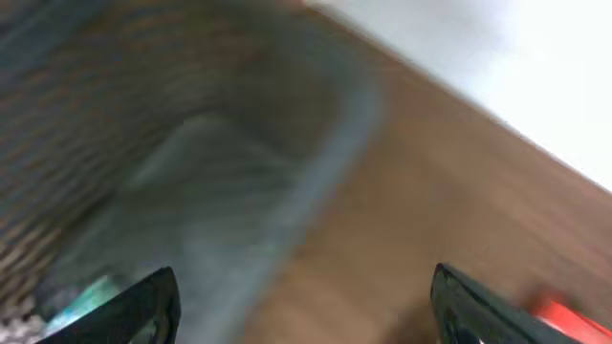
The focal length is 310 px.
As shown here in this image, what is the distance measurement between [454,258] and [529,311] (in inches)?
4.94

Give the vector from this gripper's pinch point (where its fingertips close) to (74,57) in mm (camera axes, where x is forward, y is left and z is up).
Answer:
(221, 239, 152)

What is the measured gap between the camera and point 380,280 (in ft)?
1.51

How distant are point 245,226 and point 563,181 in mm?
542

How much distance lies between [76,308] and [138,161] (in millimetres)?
205

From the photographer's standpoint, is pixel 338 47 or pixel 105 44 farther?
pixel 338 47

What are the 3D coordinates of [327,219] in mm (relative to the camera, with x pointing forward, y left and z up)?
(493, -32, -74)

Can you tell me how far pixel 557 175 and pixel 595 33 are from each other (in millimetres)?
242

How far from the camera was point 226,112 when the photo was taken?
52.6 cm

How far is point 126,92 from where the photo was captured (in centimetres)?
38.6

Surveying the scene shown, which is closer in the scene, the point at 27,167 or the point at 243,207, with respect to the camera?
the point at 27,167

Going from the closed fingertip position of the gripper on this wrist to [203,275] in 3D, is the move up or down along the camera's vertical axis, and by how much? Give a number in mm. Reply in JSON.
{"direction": "down", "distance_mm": 108}

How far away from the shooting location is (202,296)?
16.39 inches

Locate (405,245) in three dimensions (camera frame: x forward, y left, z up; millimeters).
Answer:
(482, -153, -113)

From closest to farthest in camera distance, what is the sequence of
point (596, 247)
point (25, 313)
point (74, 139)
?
point (74, 139) < point (25, 313) < point (596, 247)

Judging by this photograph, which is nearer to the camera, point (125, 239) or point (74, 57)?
point (74, 57)

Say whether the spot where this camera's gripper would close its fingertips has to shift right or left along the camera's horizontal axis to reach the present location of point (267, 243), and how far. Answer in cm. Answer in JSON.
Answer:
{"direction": "left", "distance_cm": 5.6}

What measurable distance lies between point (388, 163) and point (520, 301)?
11.15 inches

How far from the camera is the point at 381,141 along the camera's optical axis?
21.50 inches

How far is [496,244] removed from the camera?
0.49 metres

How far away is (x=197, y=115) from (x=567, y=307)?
0.64 metres

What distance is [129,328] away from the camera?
7.0 centimetres

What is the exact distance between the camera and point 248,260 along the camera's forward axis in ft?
1.43

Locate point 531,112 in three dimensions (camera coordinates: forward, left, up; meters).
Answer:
(0.520, -0.379, 0.102)

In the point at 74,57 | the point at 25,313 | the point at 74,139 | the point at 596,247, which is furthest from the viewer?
the point at 596,247

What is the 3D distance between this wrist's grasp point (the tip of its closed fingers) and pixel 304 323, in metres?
0.39

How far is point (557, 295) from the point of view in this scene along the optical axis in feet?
1.51
